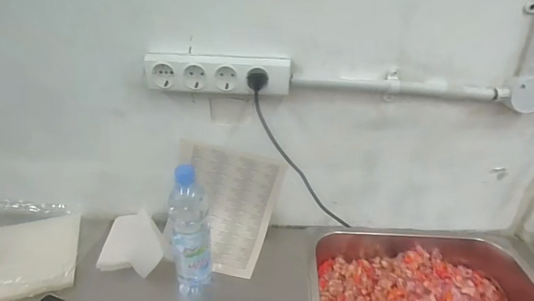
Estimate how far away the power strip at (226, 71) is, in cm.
59.4
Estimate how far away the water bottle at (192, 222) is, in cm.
60.1
